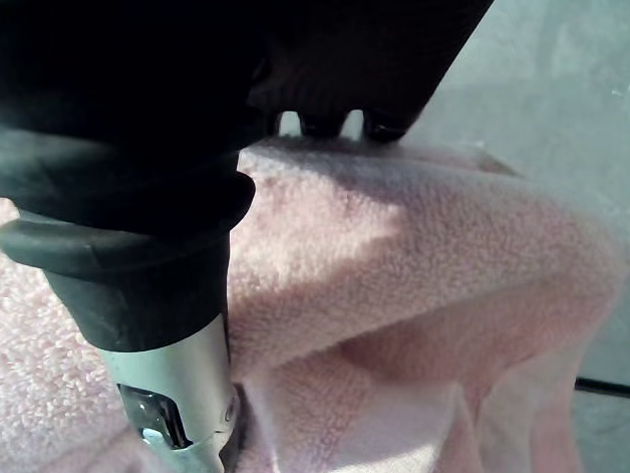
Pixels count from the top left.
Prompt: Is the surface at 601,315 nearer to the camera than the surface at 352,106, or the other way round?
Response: surface at 352,106

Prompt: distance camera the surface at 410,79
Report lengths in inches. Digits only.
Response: 2.6

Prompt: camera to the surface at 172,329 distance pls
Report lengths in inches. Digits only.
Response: 2.4

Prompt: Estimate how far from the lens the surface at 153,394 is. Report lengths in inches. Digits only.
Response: 2.6

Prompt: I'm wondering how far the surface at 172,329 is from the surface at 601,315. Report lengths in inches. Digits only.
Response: 6.5

